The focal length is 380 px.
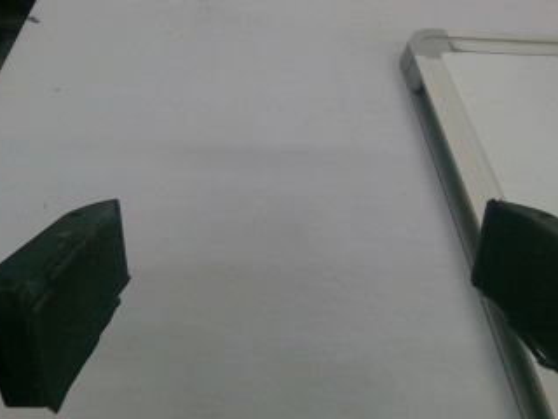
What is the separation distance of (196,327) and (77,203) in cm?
7.1

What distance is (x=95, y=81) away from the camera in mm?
190

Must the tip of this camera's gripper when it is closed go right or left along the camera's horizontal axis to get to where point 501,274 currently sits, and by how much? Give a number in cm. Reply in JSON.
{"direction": "right", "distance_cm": 4.6}

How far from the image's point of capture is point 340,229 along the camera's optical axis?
159 mm

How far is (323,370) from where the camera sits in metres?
0.127

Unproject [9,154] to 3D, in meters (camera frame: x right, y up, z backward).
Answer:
(-0.118, 0.024, -0.158)

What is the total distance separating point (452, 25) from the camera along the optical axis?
258 millimetres

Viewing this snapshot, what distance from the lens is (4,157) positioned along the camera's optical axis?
0.157 meters

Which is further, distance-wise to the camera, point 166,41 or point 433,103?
point 166,41

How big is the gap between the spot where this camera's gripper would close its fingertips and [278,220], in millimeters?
44

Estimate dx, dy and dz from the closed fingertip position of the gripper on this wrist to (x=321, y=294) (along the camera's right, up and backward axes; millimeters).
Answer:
(12, -24, -28)

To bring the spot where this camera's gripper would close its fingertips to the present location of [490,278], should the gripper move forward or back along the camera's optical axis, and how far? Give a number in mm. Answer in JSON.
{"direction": "back", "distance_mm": 24}

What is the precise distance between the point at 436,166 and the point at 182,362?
142 mm

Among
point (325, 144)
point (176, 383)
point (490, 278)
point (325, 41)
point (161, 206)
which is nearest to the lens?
point (490, 278)

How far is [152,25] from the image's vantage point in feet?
0.726

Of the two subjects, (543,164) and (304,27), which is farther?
(304,27)

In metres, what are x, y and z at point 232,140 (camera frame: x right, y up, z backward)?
(-0.022, 0.033, -0.179)

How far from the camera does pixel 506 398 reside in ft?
0.427

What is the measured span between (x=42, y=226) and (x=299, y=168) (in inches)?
4.29

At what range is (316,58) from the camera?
222 millimetres

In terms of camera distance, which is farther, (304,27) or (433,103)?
(304,27)

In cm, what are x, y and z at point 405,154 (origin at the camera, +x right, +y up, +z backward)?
(6.1, 2.7, -18.8)

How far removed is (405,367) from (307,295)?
4.1 centimetres

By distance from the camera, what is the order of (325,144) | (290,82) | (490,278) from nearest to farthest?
(490,278)
(325,144)
(290,82)

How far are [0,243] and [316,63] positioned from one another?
17.9 cm

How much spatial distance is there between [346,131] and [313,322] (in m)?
0.099

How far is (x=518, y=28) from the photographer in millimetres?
263
